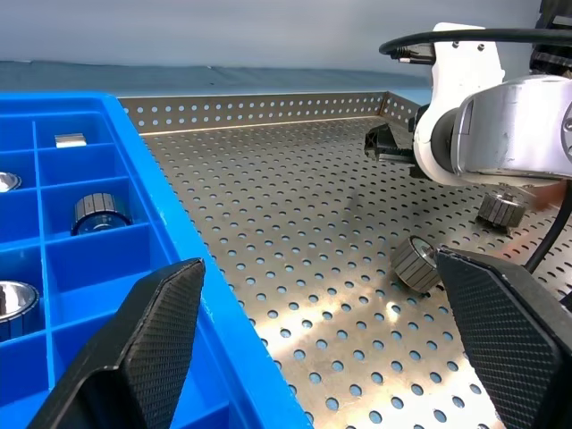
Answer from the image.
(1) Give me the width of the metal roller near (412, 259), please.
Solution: Best guess: 0.038 meters.
